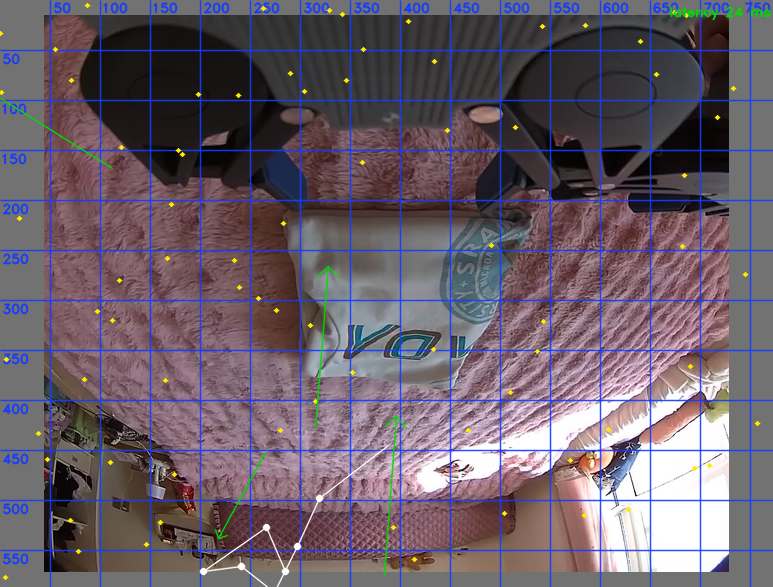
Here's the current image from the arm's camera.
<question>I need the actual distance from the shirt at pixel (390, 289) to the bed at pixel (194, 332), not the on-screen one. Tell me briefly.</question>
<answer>About 0.28 m apart.</answer>
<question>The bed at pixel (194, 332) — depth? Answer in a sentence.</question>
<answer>The bed at pixel (194, 332) sits about 0.38 m away.</answer>
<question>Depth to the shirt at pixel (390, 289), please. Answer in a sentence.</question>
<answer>It's roughly 0.32 m from the lens.</answer>
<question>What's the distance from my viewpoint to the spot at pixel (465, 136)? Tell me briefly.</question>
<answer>Around 0.25 m.</answer>
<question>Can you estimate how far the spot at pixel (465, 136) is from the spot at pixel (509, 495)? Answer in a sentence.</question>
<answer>It comes to 2.45 m.</answer>
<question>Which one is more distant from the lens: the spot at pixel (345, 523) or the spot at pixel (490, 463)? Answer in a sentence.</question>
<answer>The spot at pixel (345, 523) lies farther out.</answer>
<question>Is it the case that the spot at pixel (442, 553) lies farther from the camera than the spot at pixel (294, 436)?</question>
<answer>Yes</answer>
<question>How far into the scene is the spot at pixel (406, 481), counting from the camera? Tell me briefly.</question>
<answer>Looks like 1.45 m.</answer>
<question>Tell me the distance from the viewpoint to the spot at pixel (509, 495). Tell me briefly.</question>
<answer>Roughly 1.85 m from the viewpoint.</answer>
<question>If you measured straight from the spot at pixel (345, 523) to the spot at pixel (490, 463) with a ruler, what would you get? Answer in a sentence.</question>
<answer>My estimate is 1.02 m.</answer>
